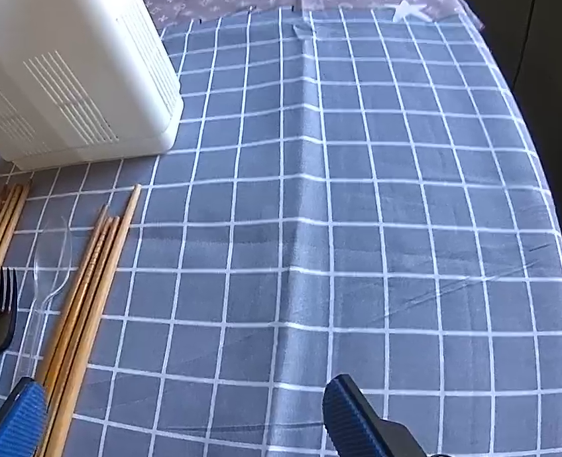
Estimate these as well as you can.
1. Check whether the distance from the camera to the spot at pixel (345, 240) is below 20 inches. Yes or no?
yes
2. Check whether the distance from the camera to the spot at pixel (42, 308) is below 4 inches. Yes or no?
no
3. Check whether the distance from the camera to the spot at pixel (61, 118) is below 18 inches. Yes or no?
yes
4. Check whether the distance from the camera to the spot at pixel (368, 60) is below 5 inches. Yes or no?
no
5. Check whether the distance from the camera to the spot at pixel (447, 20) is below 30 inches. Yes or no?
yes
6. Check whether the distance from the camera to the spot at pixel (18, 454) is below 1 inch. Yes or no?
no
